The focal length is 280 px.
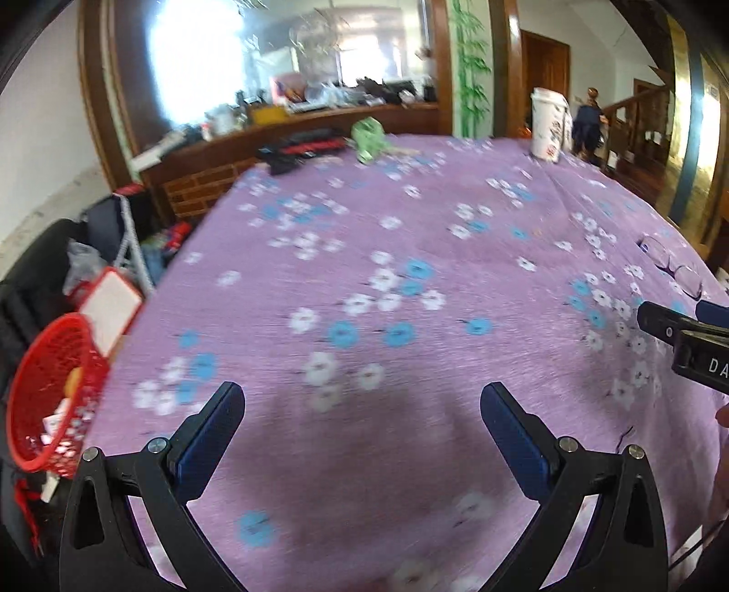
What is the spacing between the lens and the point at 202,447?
6.8cm

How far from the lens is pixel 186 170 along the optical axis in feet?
2.728

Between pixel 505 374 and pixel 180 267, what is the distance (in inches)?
14.20

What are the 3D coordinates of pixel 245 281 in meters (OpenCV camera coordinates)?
(-0.117, -0.022, 0.264)

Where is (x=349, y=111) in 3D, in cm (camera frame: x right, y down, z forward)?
(-4.1, -57.9, 70.3)

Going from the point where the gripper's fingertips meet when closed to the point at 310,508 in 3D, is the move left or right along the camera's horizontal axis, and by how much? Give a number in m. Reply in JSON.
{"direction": "left", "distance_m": 0.028}

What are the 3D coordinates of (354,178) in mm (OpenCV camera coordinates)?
(-14, -211, 442)

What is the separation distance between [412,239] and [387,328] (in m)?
0.123

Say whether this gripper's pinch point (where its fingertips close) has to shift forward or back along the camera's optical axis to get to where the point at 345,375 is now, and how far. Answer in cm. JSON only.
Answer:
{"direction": "forward", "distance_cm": 5.0}

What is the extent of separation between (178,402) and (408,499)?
173 millimetres

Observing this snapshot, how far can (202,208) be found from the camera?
0.953m

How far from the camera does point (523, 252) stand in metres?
0.260

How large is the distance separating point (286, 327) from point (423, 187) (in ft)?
0.988

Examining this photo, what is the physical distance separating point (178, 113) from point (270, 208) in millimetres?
1069

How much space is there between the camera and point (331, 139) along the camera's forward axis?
0.544 metres

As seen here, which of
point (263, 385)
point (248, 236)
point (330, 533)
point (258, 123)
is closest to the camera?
point (330, 533)

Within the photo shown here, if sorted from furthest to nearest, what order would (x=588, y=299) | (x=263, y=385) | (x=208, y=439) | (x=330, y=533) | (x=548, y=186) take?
(x=548, y=186) → (x=588, y=299) → (x=263, y=385) → (x=330, y=533) → (x=208, y=439)

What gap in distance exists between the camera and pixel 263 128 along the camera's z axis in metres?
0.721

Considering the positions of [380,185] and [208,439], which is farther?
[380,185]

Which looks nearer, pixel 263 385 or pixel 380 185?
pixel 263 385

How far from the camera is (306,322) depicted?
0.218 metres

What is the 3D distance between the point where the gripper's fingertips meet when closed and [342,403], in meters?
0.047

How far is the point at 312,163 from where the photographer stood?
53.8 centimetres

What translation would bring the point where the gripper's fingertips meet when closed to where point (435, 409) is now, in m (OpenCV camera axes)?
(0.044, 0.029, 0.027)

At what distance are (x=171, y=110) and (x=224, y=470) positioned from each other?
1412 mm

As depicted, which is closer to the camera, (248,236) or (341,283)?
(341,283)

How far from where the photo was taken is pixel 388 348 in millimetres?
193
